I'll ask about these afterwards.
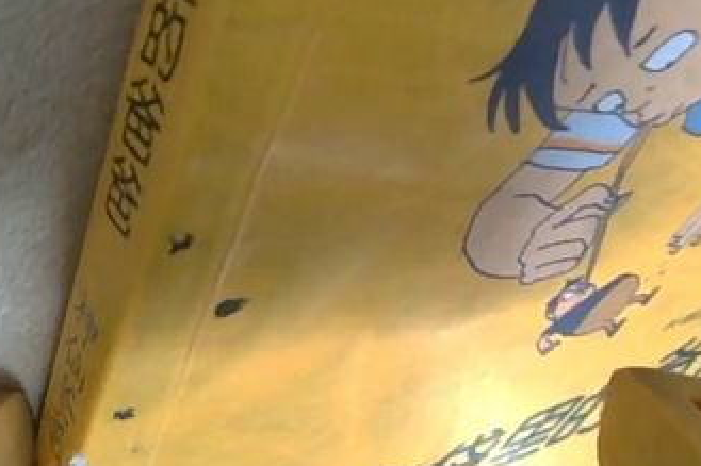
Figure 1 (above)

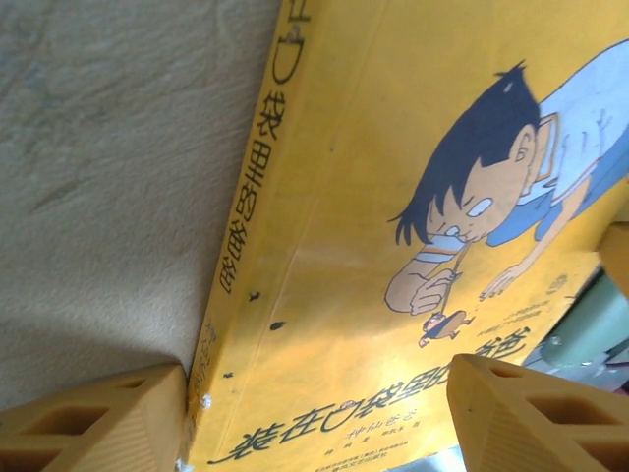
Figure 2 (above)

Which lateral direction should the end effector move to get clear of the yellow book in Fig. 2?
left

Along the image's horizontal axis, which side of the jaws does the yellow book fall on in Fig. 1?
right

